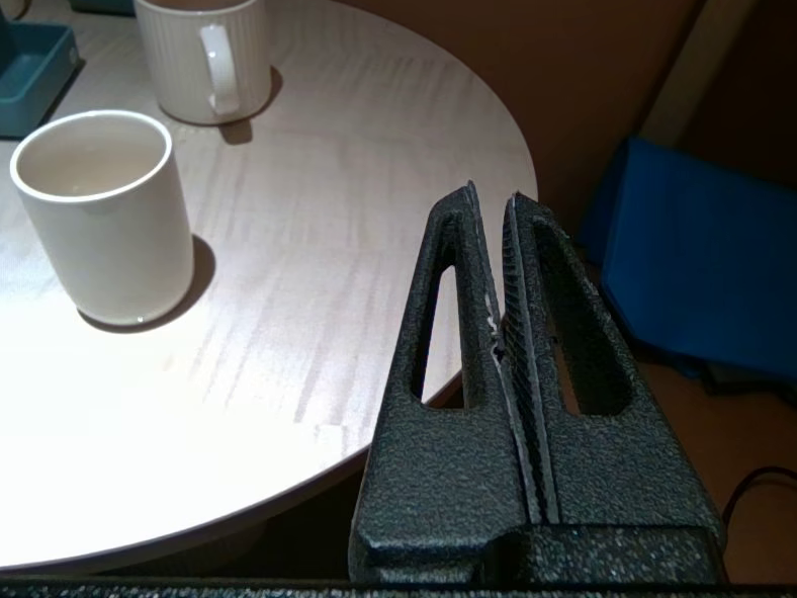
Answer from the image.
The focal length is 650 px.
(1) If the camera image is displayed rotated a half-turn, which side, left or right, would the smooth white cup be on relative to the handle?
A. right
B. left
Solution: A
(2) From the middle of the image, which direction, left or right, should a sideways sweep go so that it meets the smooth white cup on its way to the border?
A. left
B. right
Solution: A
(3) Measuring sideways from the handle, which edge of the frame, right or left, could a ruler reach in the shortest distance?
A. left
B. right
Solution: A
